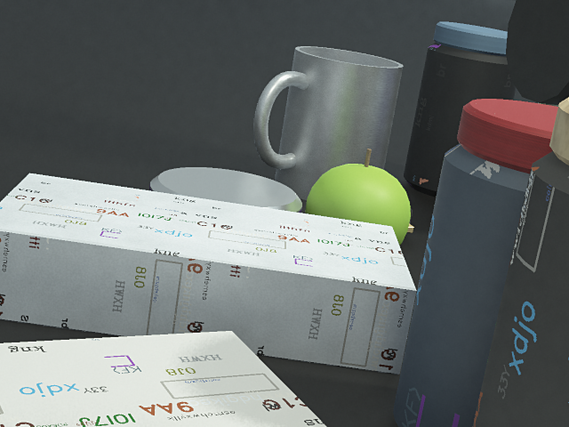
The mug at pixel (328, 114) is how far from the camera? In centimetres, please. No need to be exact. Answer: Roughly 67 centimeters.
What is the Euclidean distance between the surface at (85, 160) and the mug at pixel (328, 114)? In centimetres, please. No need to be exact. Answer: Straight line: 17 centimeters.
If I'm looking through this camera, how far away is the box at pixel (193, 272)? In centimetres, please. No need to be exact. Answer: 42 centimeters.
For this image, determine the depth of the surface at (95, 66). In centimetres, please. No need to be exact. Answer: 110 centimeters.
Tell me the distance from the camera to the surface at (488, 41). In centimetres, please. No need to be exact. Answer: Around 72 centimeters.
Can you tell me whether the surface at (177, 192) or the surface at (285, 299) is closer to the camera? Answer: The surface at (285, 299) is nearer the lens.
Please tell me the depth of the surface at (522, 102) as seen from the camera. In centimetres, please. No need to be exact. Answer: Close to 38 centimeters.
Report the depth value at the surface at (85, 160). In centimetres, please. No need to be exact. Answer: About 70 centimeters.
